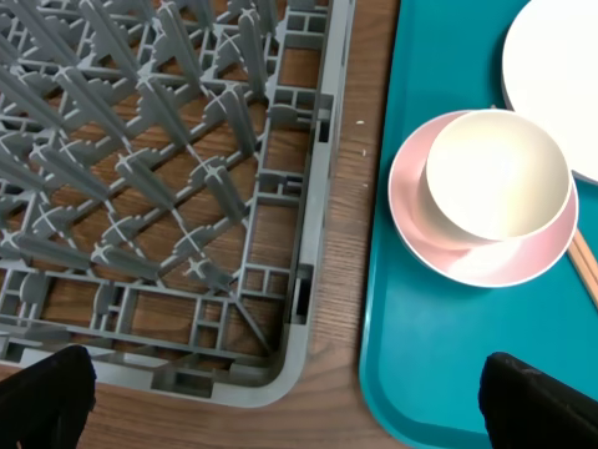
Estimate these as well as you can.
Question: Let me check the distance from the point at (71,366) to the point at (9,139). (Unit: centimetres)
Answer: About 28.3 centimetres

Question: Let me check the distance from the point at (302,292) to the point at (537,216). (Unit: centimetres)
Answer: About 13.5 centimetres

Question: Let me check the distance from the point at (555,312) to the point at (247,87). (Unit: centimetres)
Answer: About 28.3 centimetres

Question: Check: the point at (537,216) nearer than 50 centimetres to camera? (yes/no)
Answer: Yes

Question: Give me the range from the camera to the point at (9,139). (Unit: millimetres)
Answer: About 293 millimetres

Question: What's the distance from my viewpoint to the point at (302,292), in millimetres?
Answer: About 207 millimetres

